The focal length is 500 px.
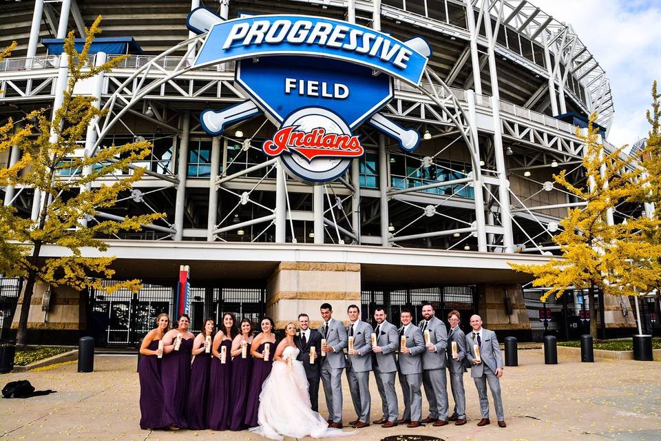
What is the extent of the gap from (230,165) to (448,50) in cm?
1651

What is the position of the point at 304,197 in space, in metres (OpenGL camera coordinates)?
(-1.57, 1.40, -30.53)

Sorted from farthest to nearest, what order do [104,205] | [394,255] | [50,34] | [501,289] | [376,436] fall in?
[50,34] > [501,289] > [394,255] > [104,205] > [376,436]

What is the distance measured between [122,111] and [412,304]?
20.4m

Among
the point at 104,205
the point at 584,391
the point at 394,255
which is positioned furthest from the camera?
the point at 394,255

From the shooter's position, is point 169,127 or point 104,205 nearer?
point 104,205

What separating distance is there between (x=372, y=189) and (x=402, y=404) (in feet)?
70.3

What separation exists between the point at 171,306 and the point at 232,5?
1804 cm

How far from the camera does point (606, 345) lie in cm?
2002

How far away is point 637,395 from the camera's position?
1017cm

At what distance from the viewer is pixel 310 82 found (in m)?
22.0

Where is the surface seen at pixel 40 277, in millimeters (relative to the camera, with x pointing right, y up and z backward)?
(-9159, -1793, -15867)

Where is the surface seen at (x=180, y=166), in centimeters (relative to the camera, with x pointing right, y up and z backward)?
(-833, 299, -2784)

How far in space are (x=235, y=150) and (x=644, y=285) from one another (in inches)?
850

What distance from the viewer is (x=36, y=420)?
8047 millimetres

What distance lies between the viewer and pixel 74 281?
16.0 metres

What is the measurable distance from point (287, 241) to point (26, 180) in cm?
1887

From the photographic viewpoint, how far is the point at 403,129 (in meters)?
23.4

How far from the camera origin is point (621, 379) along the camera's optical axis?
12.6m

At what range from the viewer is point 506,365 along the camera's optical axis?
55.0ft

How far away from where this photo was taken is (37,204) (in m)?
22.1

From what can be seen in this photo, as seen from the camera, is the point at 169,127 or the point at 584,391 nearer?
the point at 584,391

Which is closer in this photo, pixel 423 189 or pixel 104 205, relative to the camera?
pixel 104 205
